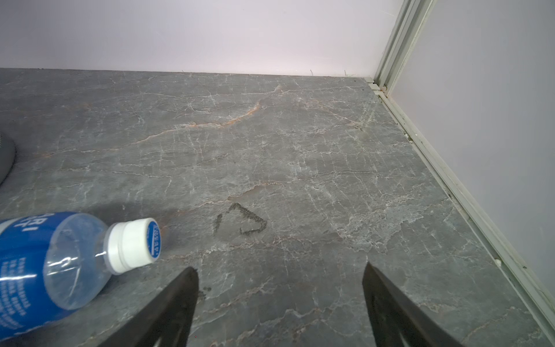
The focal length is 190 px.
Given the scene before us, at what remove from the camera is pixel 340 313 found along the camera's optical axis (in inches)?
5.79

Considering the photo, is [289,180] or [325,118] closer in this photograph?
[289,180]

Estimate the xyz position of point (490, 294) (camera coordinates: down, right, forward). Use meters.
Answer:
(0.099, 0.175, 0.162)

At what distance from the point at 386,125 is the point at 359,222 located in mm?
177

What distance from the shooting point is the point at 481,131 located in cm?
24.4

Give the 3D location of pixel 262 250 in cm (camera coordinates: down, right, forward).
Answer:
(6.9, -1.6, 17.3)

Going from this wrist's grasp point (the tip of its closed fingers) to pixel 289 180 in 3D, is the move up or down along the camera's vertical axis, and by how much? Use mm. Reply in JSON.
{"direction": "up", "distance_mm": 37}

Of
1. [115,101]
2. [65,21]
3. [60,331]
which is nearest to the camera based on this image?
[60,331]

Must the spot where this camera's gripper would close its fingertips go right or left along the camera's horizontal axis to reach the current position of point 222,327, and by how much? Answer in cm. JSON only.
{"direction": "left", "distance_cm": 4.0}

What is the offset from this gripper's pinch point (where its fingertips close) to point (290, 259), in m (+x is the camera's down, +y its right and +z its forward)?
(0.025, 0.010, 0.075)

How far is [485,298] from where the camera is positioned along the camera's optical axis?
0.522ft

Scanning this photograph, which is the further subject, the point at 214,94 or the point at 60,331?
the point at 214,94

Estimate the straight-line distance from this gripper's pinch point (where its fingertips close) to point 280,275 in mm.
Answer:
74

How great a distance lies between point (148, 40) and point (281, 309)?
1.498 feet

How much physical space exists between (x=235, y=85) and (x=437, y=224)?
345 mm

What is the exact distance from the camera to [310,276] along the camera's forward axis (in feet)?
0.531

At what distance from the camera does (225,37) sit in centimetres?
36.6

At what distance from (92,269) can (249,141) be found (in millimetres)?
182

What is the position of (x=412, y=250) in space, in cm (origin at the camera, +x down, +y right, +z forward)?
(7.3, 12.2, 18.1)

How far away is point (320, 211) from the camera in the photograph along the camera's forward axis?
0.201m

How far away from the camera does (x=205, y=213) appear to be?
0.192 m

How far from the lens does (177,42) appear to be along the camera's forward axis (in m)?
0.366

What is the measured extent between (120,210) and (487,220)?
38.4cm

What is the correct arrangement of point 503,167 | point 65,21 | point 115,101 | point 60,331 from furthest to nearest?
point 65,21
point 115,101
point 503,167
point 60,331

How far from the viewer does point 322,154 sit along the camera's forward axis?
25.3cm

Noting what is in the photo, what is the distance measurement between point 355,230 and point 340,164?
8.1 centimetres
